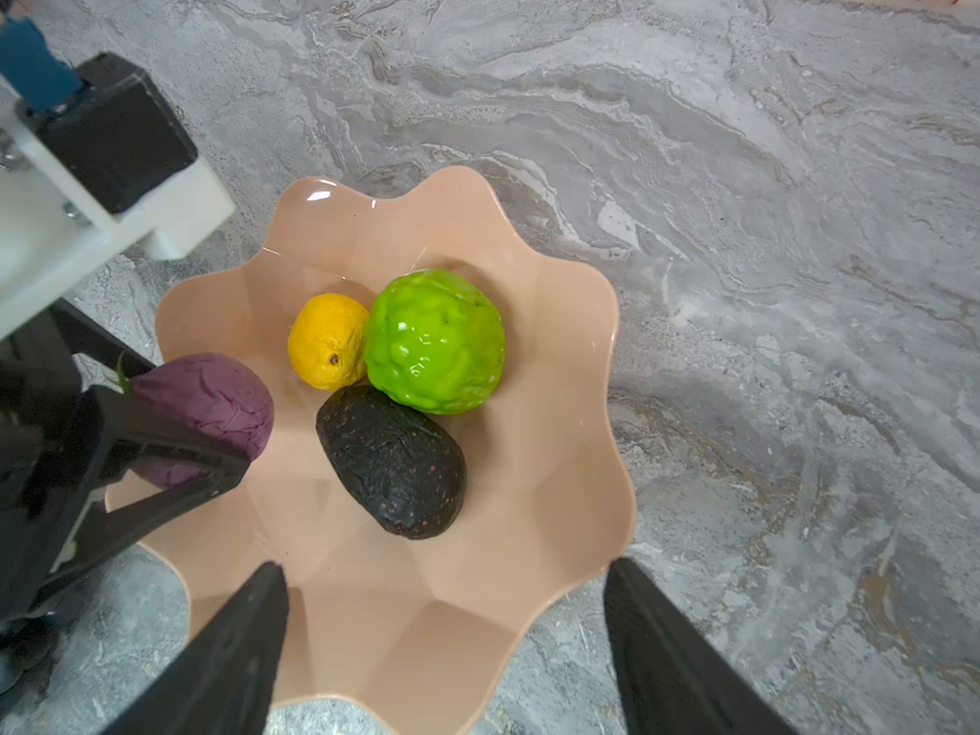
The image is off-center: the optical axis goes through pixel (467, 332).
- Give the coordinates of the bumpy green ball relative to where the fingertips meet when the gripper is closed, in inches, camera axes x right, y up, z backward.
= (-0.1, 1.7, -4.0)
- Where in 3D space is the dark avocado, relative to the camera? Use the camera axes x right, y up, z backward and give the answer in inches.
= (-0.8, -2.1, -7.9)
